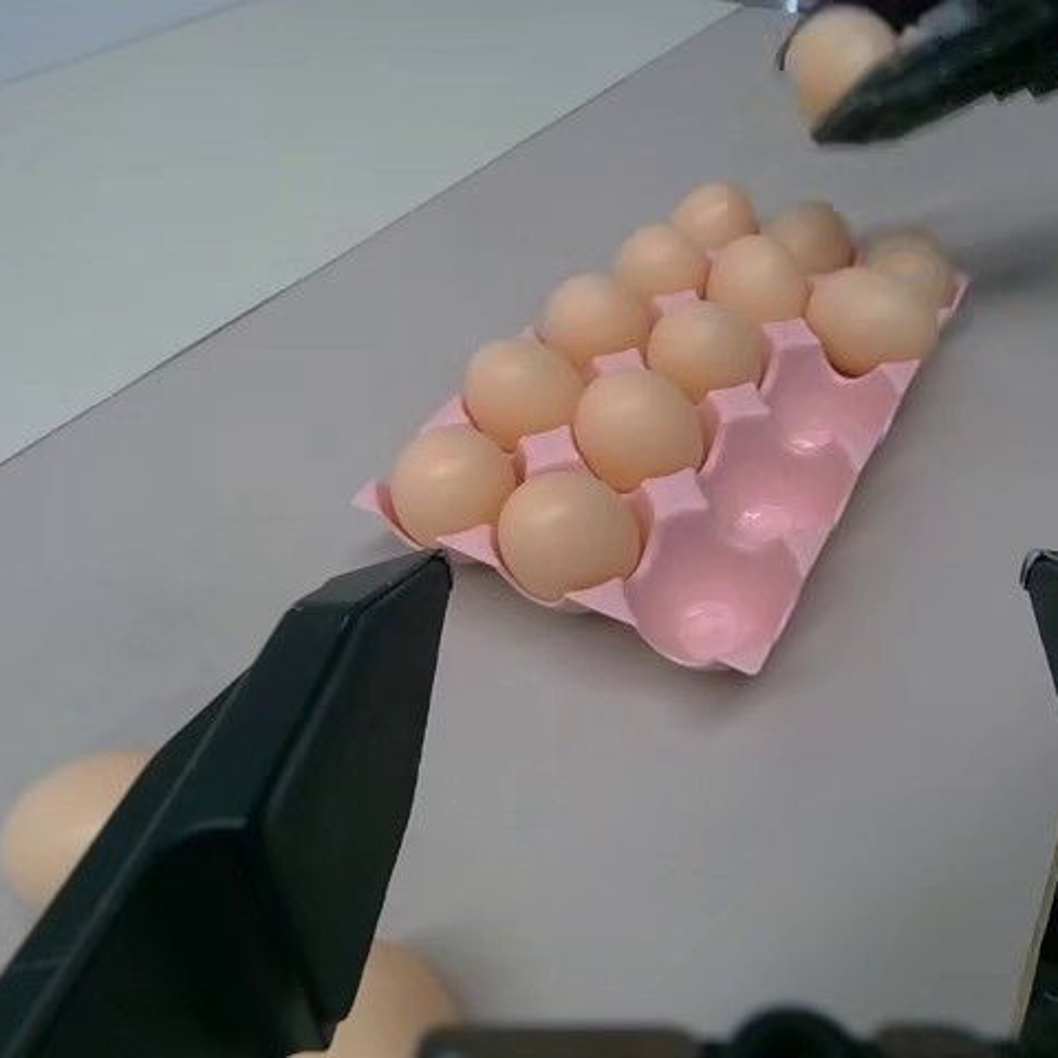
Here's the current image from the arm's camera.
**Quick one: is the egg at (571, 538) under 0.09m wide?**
Yes.

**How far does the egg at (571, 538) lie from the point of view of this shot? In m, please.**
0.236

